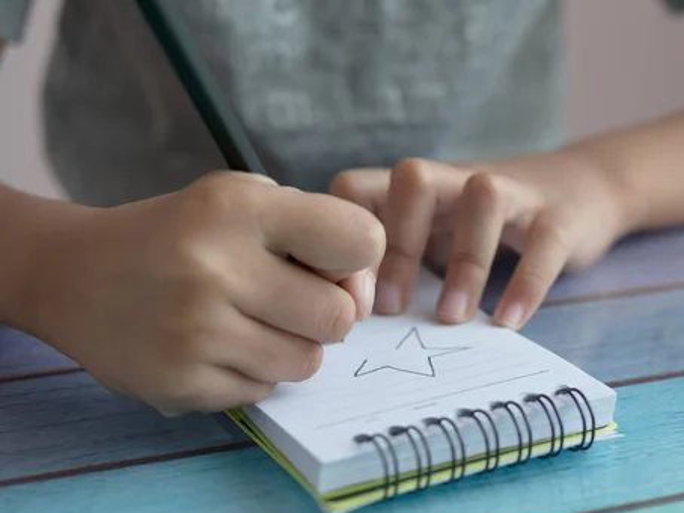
the white paper page at x=412, y=376 observed depth	419 millimetres
the spiral wire binding at x=487, y=438 distance from viewpoint	387 millimetres
3D dist the white paper page at x=412, y=376 to the spiral wire binding at x=487, y=438	40 millimetres
distance the notepad at x=425, y=406 to pixel x=410, y=491	26 millimetres
